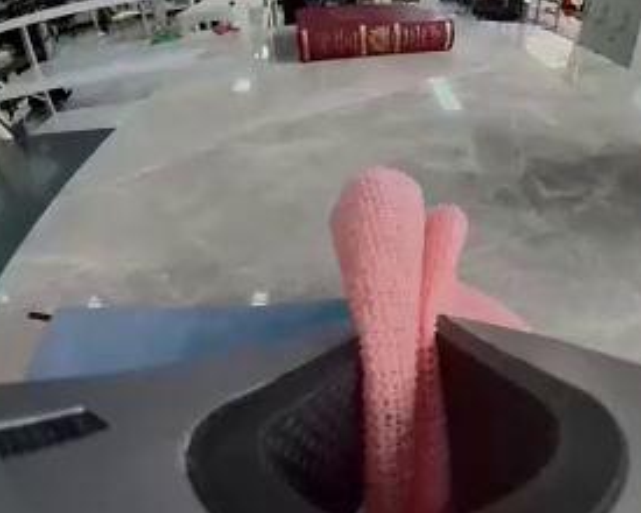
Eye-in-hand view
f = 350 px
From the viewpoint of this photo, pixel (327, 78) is 38.1 centimeters away.
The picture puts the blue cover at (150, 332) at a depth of 17.9 centimeters.
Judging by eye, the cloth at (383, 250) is 9.6 centimeters from the camera.
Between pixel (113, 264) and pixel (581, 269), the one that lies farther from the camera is pixel (113, 264).
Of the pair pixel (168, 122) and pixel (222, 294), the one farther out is pixel (168, 122).
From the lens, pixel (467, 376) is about 9.1 centimeters away.
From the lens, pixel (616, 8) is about 172.4 centimeters away.
